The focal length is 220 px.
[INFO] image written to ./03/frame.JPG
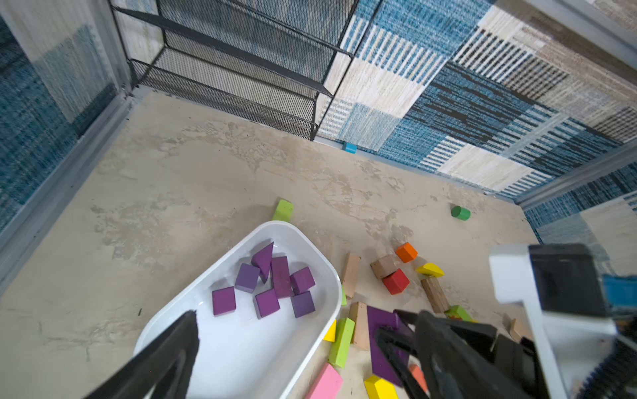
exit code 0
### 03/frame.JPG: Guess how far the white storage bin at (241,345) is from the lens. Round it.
about 31 cm

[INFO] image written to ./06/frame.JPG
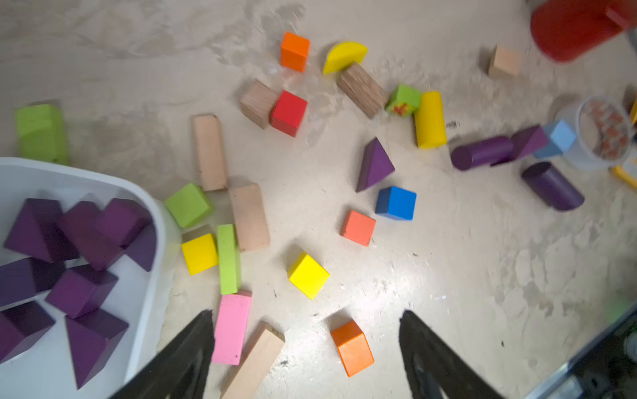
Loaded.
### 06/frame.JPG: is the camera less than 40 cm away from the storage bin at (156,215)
yes

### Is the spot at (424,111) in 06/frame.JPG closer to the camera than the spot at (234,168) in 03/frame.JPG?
yes

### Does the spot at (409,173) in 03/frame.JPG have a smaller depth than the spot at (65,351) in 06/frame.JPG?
no

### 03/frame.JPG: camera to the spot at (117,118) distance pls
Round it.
about 44 cm

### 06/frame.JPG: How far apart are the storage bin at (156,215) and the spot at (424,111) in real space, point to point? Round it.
about 29 cm

